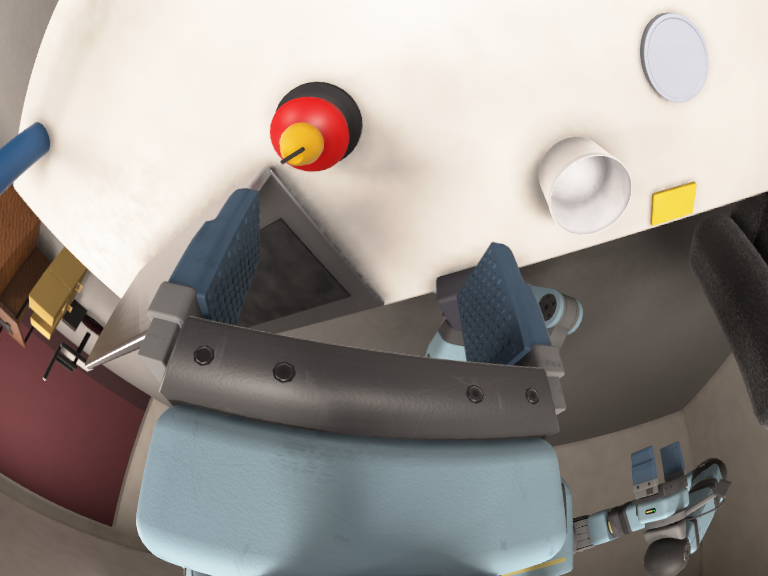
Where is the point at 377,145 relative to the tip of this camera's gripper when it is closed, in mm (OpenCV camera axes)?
(-2, -149, 207)

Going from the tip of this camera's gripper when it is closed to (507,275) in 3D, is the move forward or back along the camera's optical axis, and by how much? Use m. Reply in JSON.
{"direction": "back", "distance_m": 0.018}

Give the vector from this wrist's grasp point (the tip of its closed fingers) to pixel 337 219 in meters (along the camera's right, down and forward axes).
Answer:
(-0.059, -0.079, 0.295)

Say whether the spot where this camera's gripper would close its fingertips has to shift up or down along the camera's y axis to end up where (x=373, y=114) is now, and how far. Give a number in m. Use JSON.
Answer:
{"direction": "up", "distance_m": 0.175}

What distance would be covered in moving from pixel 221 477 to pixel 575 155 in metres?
0.36

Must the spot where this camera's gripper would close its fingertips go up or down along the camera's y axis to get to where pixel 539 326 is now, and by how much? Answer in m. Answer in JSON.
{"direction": "down", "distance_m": 0.030}

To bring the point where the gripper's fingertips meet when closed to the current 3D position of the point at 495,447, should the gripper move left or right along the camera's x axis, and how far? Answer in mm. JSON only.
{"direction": "right", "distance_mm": 31}

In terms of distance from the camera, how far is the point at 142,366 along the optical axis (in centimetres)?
334.5

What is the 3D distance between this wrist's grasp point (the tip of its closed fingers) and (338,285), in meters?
0.38

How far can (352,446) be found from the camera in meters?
0.05

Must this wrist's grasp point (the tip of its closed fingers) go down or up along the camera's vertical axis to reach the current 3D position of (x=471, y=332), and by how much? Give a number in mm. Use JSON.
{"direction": "down", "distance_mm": 35}

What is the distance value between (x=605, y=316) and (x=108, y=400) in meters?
7.03

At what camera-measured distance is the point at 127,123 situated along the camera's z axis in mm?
304

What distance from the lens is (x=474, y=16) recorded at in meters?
0.21

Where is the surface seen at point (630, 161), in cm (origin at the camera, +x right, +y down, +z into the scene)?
(31.9, -16.4, 29.3)

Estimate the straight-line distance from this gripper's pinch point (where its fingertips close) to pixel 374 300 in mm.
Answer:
400

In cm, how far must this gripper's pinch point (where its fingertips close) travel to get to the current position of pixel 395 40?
25.6

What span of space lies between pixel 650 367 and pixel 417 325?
236.0cm

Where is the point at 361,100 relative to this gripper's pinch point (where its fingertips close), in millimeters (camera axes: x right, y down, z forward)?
(-19, -187, 167)

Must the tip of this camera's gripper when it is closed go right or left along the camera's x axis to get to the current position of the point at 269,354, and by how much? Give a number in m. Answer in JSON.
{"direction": "left", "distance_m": 0.019}
